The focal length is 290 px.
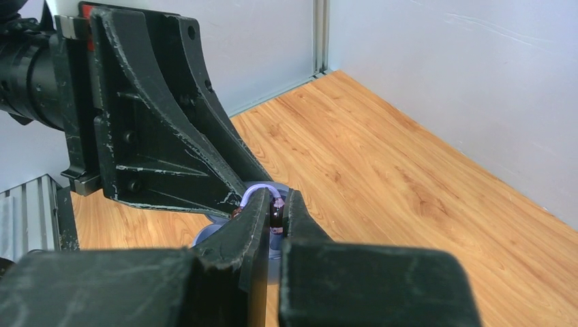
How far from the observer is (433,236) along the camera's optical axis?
479 millimetres

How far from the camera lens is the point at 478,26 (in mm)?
456

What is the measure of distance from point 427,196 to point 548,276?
0.195 metres

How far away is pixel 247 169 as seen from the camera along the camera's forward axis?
180 mm

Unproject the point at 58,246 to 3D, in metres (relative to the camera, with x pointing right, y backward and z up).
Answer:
(-0.413, -0.526, -0.155)

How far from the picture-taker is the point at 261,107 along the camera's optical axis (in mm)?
727

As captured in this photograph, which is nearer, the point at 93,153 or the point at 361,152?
the point at 93,153

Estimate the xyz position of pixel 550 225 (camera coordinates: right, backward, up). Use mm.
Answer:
(434, -476, -105)

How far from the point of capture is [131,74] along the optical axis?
131 millimetres

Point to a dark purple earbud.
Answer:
[276, 216]

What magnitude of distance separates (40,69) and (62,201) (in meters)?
0.559

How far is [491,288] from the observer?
42.2 cm

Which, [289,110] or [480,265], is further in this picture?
[289,110]

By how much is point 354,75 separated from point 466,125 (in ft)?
1.025

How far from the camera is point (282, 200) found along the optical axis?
12.6 cm

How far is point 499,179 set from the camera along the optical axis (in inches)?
21.32

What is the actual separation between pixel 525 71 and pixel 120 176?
1.773 feet

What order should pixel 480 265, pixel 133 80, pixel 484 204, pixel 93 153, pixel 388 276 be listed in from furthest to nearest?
pixel 484 204 > pixel 480 265 > pixel 93 153 > pixel 133 80 > pixel 388 276
